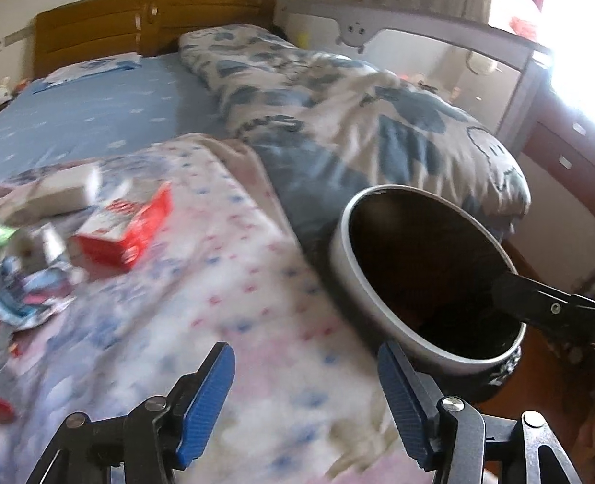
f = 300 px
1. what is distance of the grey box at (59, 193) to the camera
0.222 m.
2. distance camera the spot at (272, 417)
0.138 m.
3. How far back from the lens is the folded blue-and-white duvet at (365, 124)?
0.422 m.
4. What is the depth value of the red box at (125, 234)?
0.187 m.
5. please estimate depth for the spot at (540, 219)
1.146 m.
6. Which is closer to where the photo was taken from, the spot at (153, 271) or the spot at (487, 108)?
The spot at (153, 271).
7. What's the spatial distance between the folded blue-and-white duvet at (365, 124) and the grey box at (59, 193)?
0.414 m.
